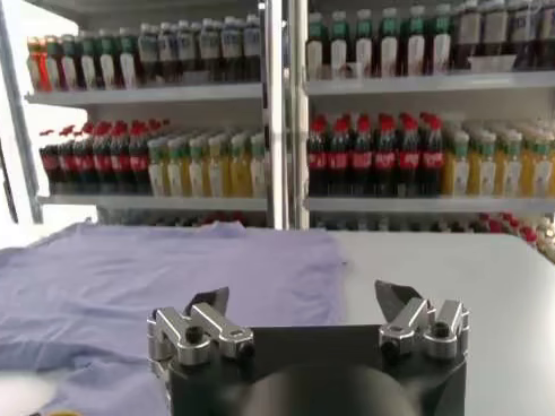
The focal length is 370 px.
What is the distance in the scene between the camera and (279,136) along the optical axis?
1032 millimetres

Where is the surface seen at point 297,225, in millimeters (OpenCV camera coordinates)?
(66, 56, 1174)

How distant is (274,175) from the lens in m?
1.058

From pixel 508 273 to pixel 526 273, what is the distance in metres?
0.024

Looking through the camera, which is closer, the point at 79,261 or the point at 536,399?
the point at 536,399

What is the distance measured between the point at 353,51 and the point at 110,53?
78.7 centimetres

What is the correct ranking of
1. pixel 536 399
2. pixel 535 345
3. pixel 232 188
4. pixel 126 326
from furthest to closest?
pixel 232 188 > pixel 126 326 > pixel 535 345 > pixel 536 399

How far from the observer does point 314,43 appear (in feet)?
3.578

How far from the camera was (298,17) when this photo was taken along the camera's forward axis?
1.083 metres

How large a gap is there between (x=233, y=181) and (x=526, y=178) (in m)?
0.881

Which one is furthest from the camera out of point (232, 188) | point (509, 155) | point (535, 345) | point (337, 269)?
point (232, 188)

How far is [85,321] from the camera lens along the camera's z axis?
16.88 inches

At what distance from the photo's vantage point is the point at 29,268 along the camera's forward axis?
0.579 m

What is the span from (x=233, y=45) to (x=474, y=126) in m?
0.813

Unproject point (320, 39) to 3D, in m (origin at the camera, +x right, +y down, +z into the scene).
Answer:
(0.129, -0.505, 1.102)

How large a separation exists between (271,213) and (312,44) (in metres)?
0.511

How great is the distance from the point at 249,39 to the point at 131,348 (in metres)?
1.012

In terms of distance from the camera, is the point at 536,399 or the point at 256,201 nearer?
the point at 536,399

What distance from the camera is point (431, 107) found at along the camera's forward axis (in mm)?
1324

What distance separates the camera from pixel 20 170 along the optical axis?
2.077 metres

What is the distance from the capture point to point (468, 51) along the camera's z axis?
1013 mm

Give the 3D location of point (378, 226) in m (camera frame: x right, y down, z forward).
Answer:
(0.348, 0.064, 1.261)

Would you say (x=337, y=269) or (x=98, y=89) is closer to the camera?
(x=337, y=269)
